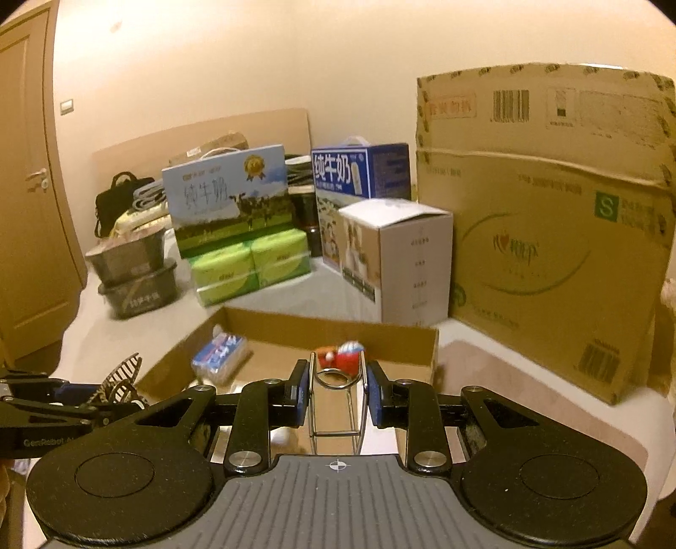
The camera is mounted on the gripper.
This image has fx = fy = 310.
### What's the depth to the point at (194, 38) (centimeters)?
123.8

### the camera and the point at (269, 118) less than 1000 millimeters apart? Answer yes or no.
No

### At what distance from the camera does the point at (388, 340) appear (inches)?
16.2

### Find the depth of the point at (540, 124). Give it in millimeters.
272

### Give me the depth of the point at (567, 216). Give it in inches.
11.1

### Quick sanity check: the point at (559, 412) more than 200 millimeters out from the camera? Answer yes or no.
Yes

